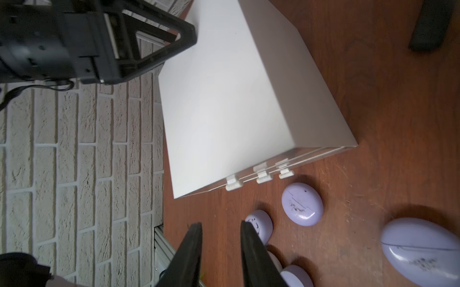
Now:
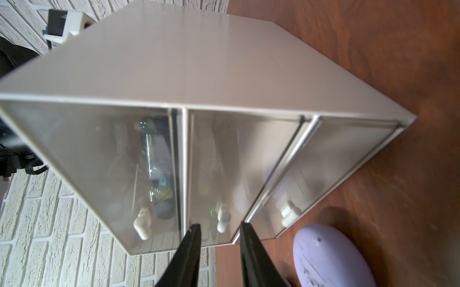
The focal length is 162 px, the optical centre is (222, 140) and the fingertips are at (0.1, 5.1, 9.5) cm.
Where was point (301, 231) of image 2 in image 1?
[292, 186]
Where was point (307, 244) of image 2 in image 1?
[296, 193]
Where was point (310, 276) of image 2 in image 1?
[295, 206]
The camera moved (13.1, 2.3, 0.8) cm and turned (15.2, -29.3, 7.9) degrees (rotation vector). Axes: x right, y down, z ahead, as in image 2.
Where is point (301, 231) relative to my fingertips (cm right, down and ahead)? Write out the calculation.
In image 1: (292, 186)
Lens distortion: small
With the camera's turn undone = (292, 186) rotated by (-15.2, 29.3, -7.9) degrees = (481, 257)
Disparity in x = 481 − 301 = 180 px
Pixels from centre = 481 − 222 = 259 px
Depth = (focal length × move right − pixels from centre × move ahead) ÷ disparity = (162 × 13.1 − 259 × 0.8) ÷ 180 = (2122.2 − 207.2) ÷ 180 = 1915 ÷ 180 = 10.6 cm
Right of the camera ≈ 5.2 cm
Down from the camera ≈ 5.6 cm
From the fingertips = (right, down, depth) − fingertips = (5.2, 5.6, 10.6) − (0.1, 5.1, 9.5) = (5.1, 0.5, 1.1) cm
Is that point where the fingertips would close? no
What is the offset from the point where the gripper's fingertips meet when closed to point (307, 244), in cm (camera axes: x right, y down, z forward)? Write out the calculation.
In image 1: (296, 193)
Lens distortion: small
With the camera's turn undone = (296, 193) rotated by (-15.2, 29.3, -7.9) degrees = (500, 273)
Disparity in x = 500 − 307 = 193 px
Pixels from centre = 500 − 222 = 278 px
Depth = (focal length × move right − pixels from centre × move ahead) ÷ disparity = (162 × 13.1 − 278 × 0.8) ÷ 193 = (2122.2 − 222.4) ÷ 193 = 1899.8 ÷ 193 = 9.8 cm
Right of the camera ≈ 5.2 cm
Down from the camera ≈ 5.9 cm
From the fingertips = (right, down, depth) − fingertips = (5.2, 5.9, 9.8) − (0.1, 5.1, 9.5) = (5.1, 0.8, 0.3) cm
Is that point where the fingertips would close? no
